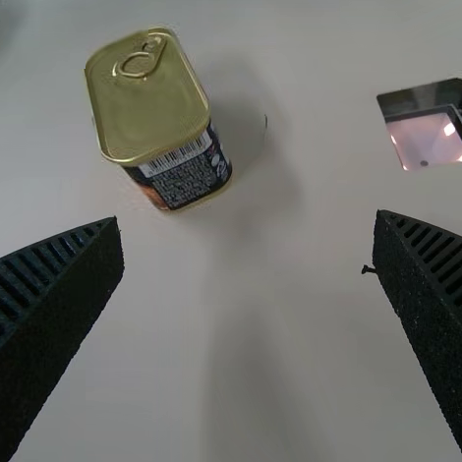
(1) Give me the width of the can at (x=154, y=128), please.
Solution: ~57 millimeters
(2) So how far away from us is the can at (x=154, y=128) in this picture?
Solution: ~184 millimeters
